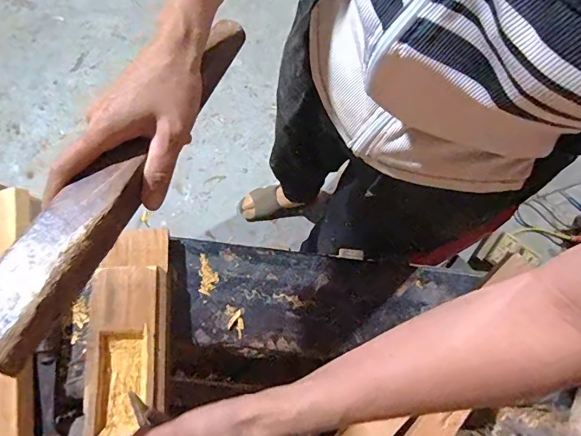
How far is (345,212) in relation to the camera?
66.6 centimetres

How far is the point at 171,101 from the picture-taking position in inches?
11.22

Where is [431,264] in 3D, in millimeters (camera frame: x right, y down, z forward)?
(191, 62, 587)

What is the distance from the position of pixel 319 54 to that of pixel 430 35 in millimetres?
176

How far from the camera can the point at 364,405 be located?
0.295 metres

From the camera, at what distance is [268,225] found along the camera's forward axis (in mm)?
1229

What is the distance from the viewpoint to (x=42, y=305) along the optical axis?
232 millimetres

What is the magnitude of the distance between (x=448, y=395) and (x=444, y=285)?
0.318 m

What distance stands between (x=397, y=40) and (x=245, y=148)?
1.058 m

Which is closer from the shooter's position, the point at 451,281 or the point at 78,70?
the point at 451,281

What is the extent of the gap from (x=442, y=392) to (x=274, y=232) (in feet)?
3.118

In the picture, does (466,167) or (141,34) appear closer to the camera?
(466,167)

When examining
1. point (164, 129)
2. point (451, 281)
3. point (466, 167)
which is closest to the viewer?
point (164, 129)

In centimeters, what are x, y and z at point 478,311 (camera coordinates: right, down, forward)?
(12.6, 6.2, 29.5)

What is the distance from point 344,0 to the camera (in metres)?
0.367

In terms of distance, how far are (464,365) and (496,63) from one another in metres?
0.184

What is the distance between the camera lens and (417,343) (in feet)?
0.984

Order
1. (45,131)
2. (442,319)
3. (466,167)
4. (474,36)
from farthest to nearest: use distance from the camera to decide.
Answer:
1. (45,131)
2. (466,167)
3. (442,319)
4. (474,36)

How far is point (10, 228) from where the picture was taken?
1.616ft

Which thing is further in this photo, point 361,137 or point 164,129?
point 361,137

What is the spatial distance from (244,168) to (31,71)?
29.56 inches

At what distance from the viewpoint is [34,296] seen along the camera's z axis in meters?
0.232

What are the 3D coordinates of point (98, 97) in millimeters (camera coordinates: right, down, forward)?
(-620, -390, 1270)
